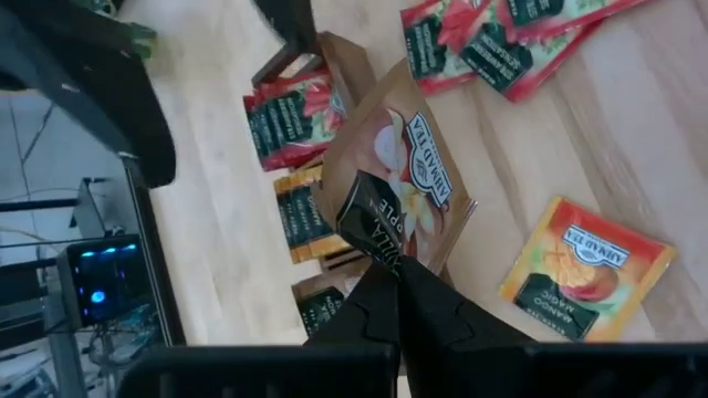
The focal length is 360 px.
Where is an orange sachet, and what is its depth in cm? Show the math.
Location: (586, 271)
Opposite edges: (552, 328), (616, 223)
Apparent size = √((616 − 552)² + (328 − 223)²) = 123 px
True size ≈ 7.4 cm
Distance from the camera = focal length × true size ÷ apparent size = 360 × 7.4 ÷ 123 = 21.7 cm
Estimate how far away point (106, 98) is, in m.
0.104
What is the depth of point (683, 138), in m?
0.183
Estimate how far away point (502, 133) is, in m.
0.235
